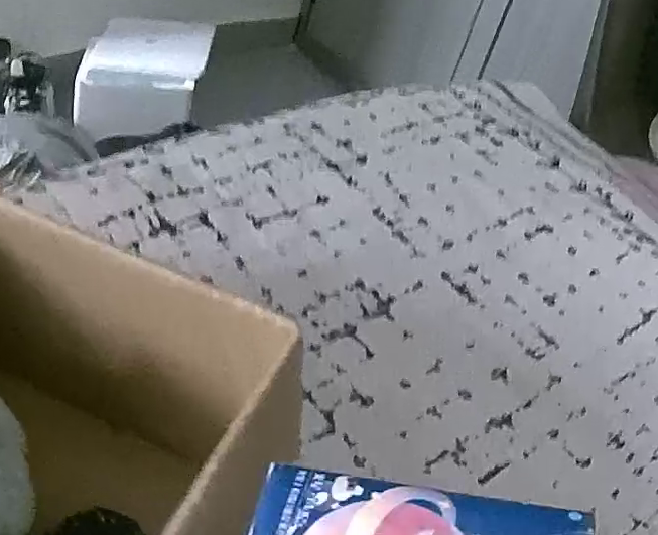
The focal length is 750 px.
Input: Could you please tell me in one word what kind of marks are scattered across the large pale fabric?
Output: Specks
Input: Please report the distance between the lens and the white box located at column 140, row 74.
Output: 114.6 cm
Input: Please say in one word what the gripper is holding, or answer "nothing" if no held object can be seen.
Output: Nothing
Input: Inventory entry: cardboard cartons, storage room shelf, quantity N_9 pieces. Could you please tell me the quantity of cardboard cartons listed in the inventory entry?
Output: The listed quantity of cardboard cartons is N_9 pieces.
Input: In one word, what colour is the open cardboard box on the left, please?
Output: Brown
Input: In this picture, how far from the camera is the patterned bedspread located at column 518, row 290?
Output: 38.9 cm
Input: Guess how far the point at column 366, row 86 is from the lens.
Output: 146.9 cm
